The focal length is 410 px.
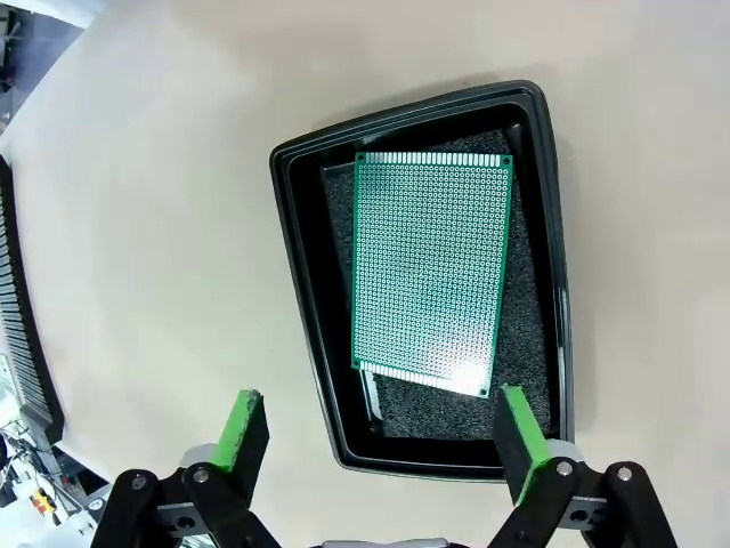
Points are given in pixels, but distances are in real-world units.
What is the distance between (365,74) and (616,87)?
13.3cm

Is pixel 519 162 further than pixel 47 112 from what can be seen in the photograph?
No

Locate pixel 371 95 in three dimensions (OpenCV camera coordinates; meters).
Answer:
(0.003, -0.103, 0.210)

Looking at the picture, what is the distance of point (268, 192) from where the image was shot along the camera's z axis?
0.828 ft

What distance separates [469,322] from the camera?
0.196 meters

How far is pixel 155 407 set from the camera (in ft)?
1.226

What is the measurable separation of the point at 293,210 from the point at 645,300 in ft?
0.611

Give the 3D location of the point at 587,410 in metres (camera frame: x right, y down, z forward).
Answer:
(0.121, 0.070, 0.195)

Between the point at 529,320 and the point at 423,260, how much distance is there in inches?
2.34

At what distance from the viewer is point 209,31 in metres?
0.247

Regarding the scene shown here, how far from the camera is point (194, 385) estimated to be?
1.090 ft

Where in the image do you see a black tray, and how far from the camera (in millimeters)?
[298,285], 217 millimeters

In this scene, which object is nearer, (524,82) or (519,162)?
(524,82)

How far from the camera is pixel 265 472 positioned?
32.0cm

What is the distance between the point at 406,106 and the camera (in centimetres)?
17.0

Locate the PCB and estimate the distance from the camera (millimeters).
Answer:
(431, 270), 199 millimeters

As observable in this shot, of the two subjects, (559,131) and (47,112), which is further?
(47,112)

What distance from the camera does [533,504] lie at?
75mm

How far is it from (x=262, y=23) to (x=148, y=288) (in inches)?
9.44
